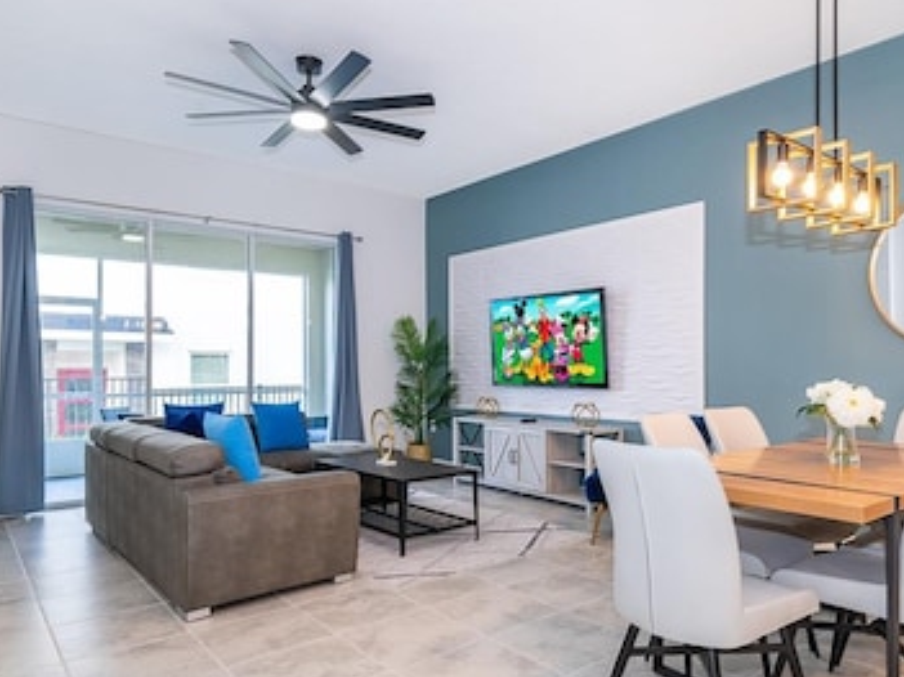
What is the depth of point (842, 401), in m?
2.49
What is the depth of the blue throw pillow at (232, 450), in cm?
326.4
